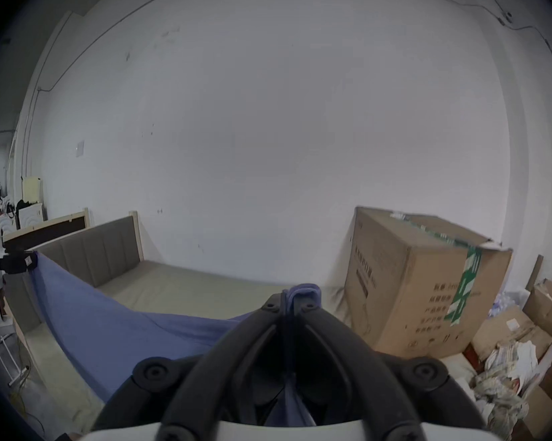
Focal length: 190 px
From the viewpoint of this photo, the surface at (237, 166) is 1.04 meters away.
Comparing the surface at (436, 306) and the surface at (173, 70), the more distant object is the surface at (173, 70).
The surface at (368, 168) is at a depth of 0.93 meters.
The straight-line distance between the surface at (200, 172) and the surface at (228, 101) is 0.46 meters.
